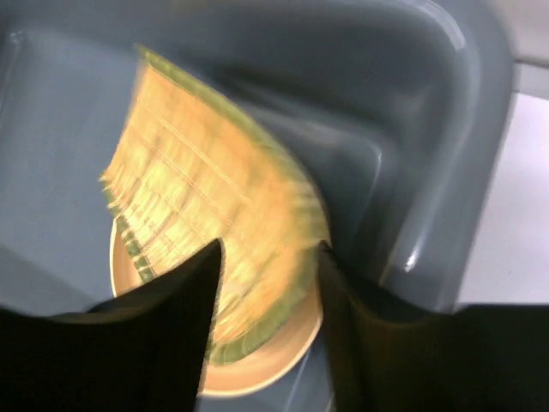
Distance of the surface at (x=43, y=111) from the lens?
369 millimeters.
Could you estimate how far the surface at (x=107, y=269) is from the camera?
337 millimeters.
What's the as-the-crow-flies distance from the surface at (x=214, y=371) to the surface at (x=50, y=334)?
250 millimeters.
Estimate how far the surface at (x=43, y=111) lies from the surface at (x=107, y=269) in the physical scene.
193 millimeters.
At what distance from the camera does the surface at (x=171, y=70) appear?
219 millimeters.
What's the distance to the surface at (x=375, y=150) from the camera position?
257 millimeters.
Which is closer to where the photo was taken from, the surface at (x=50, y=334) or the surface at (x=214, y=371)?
The surface at (x=50, y=334).
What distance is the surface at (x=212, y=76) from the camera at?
282 millimeters.
